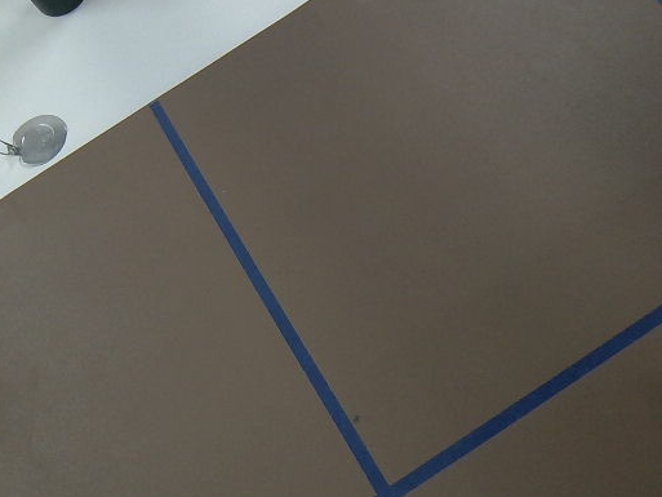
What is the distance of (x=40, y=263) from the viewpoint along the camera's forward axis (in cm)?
52.2

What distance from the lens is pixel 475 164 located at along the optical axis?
47.4 centimetres

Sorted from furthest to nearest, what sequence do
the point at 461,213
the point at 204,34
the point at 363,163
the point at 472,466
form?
the point at 204,34 > the point at 363,163 > the point at 461,213 > the point at 472,466

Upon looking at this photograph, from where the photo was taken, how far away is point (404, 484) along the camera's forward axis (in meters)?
0.401

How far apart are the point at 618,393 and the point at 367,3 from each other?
1.278 feet

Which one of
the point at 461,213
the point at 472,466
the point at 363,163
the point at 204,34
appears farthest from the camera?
the point at 204,34

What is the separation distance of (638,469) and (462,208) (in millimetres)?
215

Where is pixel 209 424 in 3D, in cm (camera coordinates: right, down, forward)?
(-9.0, 13.1, 44.3)

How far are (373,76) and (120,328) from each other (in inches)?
11.79

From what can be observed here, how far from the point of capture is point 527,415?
0.401 metres

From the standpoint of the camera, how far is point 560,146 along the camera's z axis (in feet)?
1.526

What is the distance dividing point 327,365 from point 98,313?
0.199m

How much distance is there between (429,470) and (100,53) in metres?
0.613

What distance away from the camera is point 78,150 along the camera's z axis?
1.831 feet

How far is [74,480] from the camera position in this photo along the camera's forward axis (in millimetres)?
448

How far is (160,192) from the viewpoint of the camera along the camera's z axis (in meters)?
0.524

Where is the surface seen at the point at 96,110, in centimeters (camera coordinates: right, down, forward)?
(-27.1, -15.9, 69.9)

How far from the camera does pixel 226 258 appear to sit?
19.23 inches

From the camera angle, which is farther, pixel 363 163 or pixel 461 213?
pixel 363 163

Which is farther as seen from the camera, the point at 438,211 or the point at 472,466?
the point at 438,211

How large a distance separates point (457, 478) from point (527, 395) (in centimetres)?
7.3

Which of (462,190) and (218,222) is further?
(218,222)

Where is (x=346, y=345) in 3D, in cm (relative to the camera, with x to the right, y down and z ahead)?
(1.2, 7.2, 44.3)
